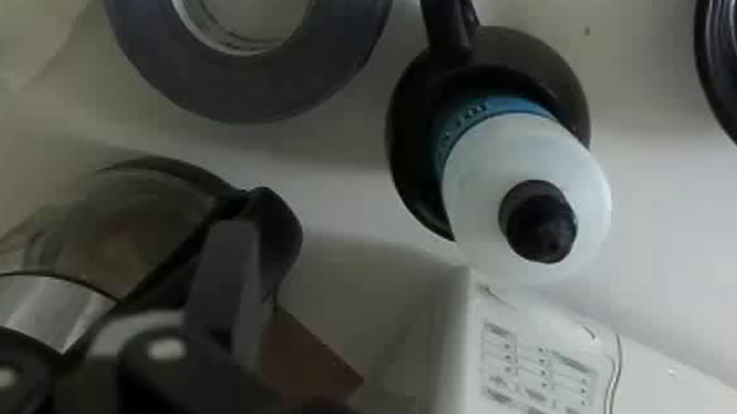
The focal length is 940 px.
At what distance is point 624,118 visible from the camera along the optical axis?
0.534 meters

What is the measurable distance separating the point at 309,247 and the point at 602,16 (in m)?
0.222

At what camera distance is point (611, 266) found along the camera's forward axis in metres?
0.566

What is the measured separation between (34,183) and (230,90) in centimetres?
17.0

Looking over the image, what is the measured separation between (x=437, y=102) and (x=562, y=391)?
6.03 inches

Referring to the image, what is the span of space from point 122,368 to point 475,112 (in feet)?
1.062

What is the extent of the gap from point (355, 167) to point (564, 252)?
221 mm

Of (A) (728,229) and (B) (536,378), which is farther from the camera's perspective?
(A) (728,229)

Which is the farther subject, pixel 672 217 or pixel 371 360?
pixel 371 360

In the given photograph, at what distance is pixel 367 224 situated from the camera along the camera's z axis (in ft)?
1.898

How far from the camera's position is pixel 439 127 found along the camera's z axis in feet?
1.435

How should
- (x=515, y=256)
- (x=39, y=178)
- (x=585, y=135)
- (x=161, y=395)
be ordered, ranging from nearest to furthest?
(x=161, y=395) → (x=515, y=256) → (x=585, y=135) → (x=39, y=178)

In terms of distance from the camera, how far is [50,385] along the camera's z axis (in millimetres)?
109

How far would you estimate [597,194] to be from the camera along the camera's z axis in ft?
1.229

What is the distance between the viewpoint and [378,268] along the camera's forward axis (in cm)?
58.8

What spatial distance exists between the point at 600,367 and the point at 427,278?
0.399 ft

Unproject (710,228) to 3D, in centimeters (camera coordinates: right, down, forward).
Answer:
(19.5, 1.2, 54.9)

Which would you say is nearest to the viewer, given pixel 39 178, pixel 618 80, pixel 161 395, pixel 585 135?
pixel 161 395

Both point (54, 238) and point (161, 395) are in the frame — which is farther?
point (54, 238)

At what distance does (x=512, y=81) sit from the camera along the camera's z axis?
0.436m

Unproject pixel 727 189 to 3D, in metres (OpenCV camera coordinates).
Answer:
(0.201, -0.010, 0.539)

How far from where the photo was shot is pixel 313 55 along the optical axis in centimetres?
50.1

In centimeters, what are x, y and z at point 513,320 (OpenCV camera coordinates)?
(7.7, 6.0, 51.1)
